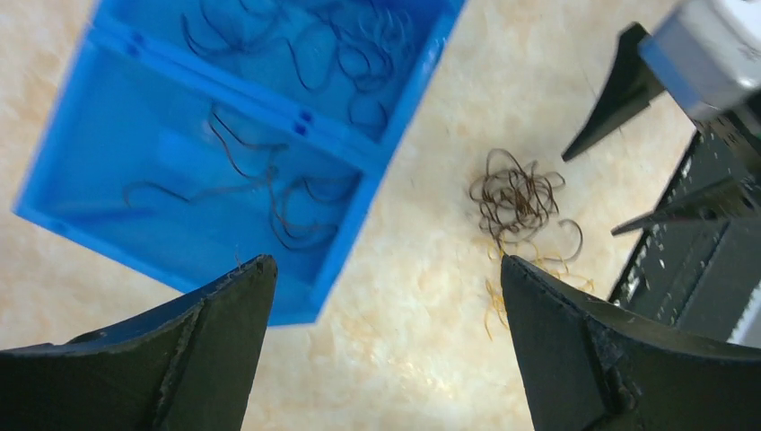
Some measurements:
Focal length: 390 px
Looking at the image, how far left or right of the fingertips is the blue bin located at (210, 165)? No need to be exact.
18 cm to the left
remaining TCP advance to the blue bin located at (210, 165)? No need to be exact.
21 cm
